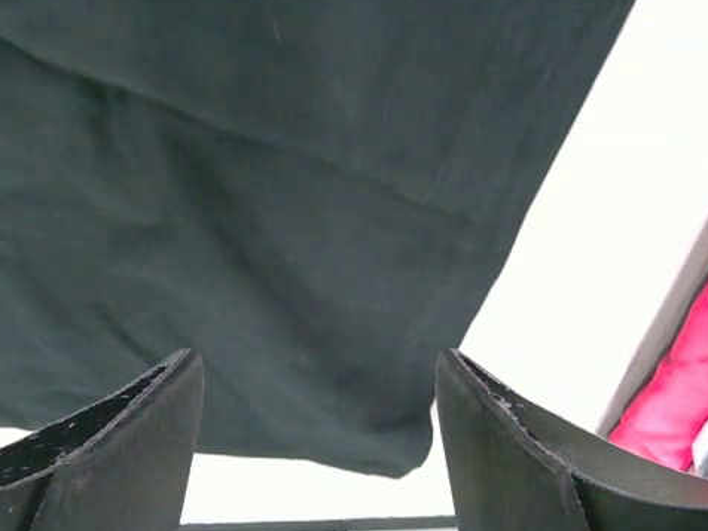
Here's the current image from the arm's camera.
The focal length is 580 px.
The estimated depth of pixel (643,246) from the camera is 248 mm.
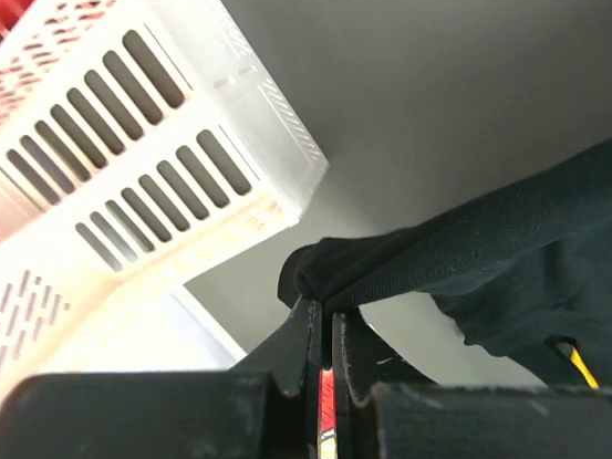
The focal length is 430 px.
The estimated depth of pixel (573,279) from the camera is 285 mm.
